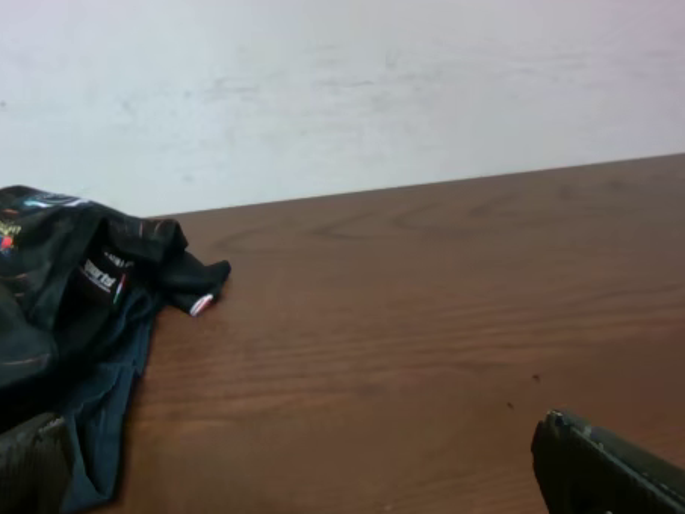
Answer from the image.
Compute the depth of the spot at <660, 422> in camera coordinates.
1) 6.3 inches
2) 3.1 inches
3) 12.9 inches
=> 3
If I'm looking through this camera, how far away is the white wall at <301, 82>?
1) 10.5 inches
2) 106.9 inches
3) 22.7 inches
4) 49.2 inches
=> 3
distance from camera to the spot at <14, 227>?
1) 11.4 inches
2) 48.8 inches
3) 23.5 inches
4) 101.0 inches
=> 1
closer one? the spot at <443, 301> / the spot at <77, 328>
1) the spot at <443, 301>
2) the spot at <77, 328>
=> 2
